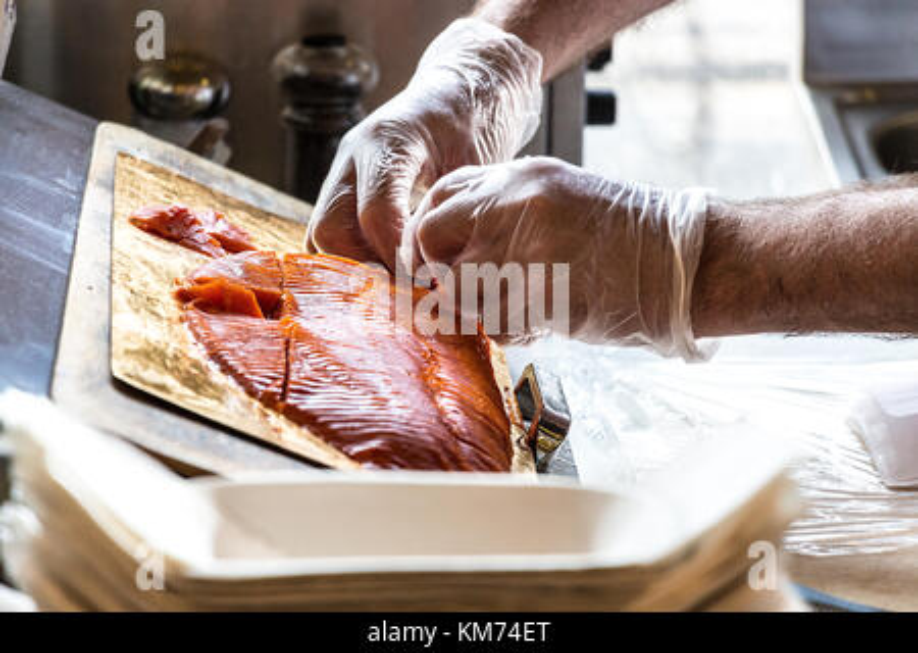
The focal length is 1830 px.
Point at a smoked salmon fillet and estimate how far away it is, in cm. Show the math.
Pixel: (345, 356)
Endpoints: (133, 221), (513, 454)
Size in pixels = √((513 - 133)² + (454 - 221)²) = 446 px
True size ≈ 23.0 cm
Depth = focal length × true size / size in pixels = 1830 × 23.0 / 446 = 94.4 cm
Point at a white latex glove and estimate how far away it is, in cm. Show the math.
Pixel: (574, 231)
Endpoints: (419, 211), (692, 280)
Size in pixels = √((692 - 419)² + (280 - 211)²) = 282 px
True size ≈ 14.6 cm
Depth = focal length × true size / size in pixels = 1830 × 14.6 / 282 = 94.7 cm
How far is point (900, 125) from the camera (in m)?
1.60
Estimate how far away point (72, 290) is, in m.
0.95
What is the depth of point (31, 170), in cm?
108.5
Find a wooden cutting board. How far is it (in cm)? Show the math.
Pixel: (160, 325)
Endpoints: (98, 129), (249, 468)
Size in pixels = √((249 - 98)² + (468 - 129)²) = 371 px
True size ≈ 18.9 cm
Depth = focal length × true size / size in pixels = 1830 × 18.9 / 371 = 93.2 cm
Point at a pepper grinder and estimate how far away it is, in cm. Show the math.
Pixel: (319, 105)
Endpoints: (300, 196), (333, 35)
Size in pixels = √((333 - 300)² + (196 - 35)²) = 164 px
True size ≈ 12.4 cm
Depth = focal length × true size / size in pixels = 1830 × 12.4 / 164 = 138.4 cm
